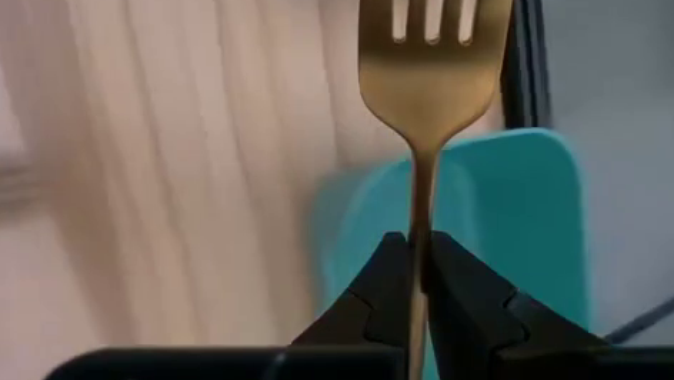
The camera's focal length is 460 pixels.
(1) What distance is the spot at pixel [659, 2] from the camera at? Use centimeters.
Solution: 175.7 centimeters
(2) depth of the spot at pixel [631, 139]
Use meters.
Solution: 1.752 meters
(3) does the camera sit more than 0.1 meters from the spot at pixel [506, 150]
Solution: yes
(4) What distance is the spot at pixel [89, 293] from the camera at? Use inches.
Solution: 8.5 inches
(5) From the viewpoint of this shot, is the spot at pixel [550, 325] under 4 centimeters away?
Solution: no
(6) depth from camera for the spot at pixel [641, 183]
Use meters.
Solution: 1.805 meters
